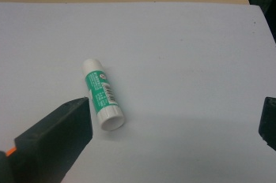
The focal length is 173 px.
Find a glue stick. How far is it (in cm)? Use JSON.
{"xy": [102, 94], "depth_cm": 18.3}
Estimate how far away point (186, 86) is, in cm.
21.2
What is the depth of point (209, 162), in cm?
15.7
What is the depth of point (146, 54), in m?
0.254
